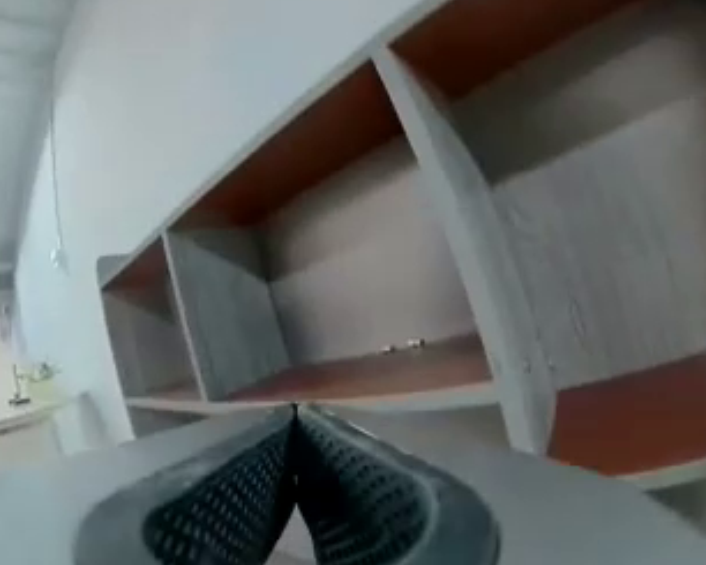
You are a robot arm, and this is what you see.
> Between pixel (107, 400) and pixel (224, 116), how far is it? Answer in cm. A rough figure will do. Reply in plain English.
Measured in 3D, the distance from pixel (224, 116) to pixel (107, 400) is 109 centimeters.
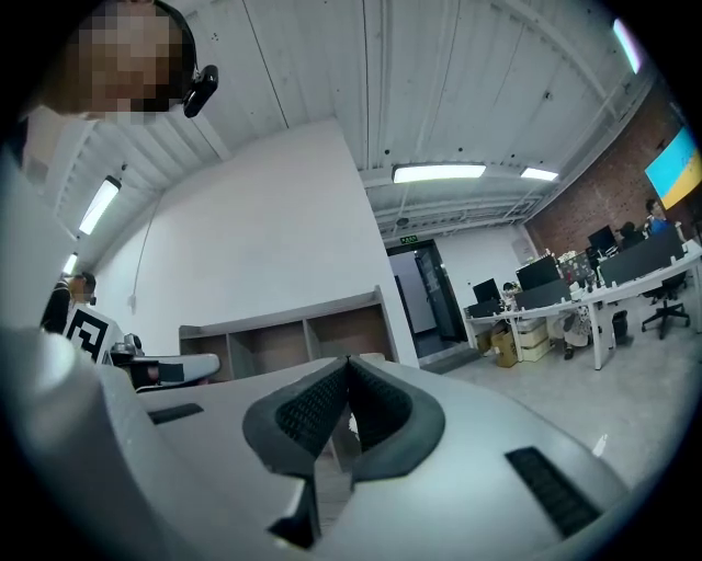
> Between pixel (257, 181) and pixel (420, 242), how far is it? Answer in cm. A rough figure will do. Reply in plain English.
Measured in 3D, the distance from pixel (420, 242) to pixel (257, 181) is 366 centimeters.
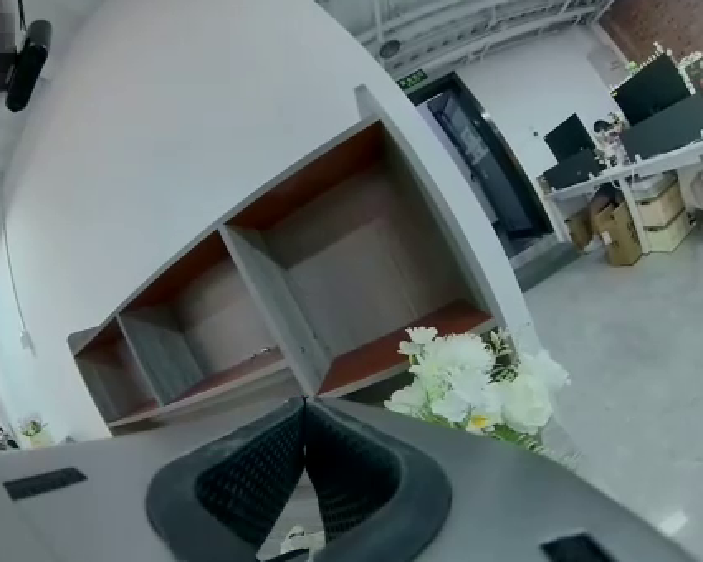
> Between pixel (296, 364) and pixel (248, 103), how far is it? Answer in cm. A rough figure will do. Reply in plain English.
Measured in 3D, the distance from pixel (248, 103) to pixel (296, 364) is 50 centimeters.
